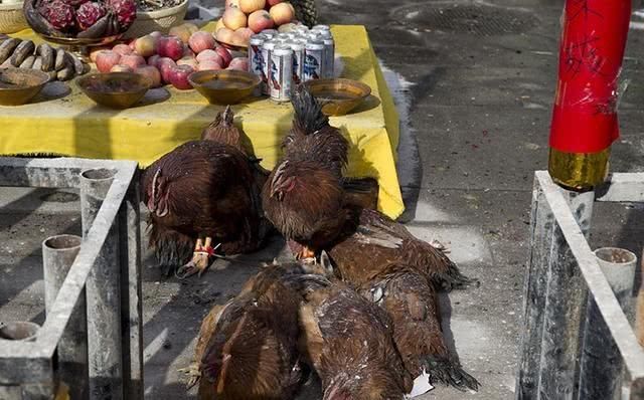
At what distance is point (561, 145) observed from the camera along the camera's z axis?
3.35 m

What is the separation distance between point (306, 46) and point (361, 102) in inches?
21.4

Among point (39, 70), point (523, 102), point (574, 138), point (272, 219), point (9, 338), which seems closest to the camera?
point (9, 338)

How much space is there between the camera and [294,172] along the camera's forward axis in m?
5.42

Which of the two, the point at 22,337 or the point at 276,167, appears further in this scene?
the point at 276,167

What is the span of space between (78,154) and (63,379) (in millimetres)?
3577

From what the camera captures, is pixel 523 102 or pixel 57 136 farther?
pixel 523 102

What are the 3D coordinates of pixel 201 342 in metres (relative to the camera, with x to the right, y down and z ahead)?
(-0.56, 0.66, 4.71)

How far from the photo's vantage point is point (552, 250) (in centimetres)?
332

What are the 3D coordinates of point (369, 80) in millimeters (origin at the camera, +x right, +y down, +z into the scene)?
(338, -842, 7188)

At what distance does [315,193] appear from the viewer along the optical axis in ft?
17.7

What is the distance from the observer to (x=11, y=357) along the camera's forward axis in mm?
2285

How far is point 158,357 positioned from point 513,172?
3.53 metres

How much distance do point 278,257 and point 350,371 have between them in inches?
74.0

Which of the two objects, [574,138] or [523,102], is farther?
[523,102]

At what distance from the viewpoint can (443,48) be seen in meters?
10.8

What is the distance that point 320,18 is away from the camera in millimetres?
11609

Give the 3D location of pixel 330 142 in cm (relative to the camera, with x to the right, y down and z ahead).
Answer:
(5, -34, 591)

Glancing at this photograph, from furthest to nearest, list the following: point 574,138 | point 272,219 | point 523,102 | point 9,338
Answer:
point 523,102 > point 272,219 > point 574,138 > point 9,338

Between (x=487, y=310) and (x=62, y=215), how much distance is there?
9.38 feet

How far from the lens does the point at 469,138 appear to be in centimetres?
827

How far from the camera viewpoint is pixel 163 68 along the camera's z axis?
6891mm

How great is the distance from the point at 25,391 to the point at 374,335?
229cm
